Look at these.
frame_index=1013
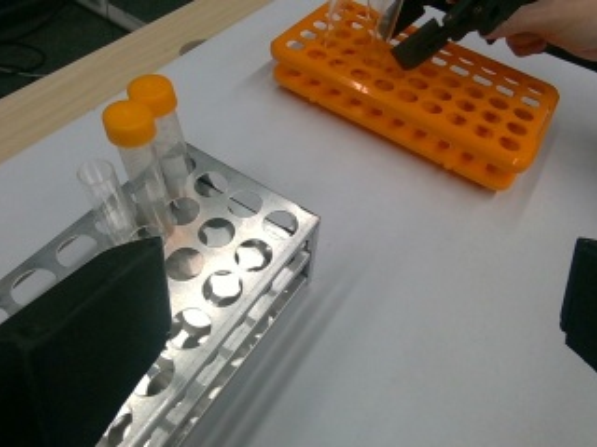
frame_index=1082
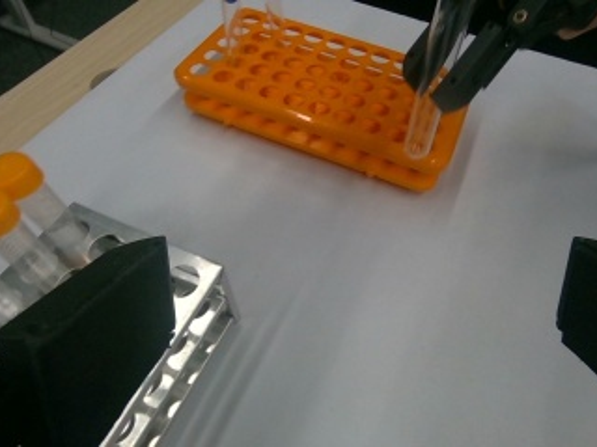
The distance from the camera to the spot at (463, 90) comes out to 17.8 cm.
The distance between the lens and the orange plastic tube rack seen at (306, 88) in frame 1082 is 35.2 cm.
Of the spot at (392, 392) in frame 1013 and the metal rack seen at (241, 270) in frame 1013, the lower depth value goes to the metal rack seen at (241, 270) in frame 1013.
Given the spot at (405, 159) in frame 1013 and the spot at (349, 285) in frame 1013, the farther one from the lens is the spot at (405, 159) in frame 1013.
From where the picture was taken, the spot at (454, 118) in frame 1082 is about 32.3 cm away.
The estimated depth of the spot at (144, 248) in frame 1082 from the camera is 8.3 cm.
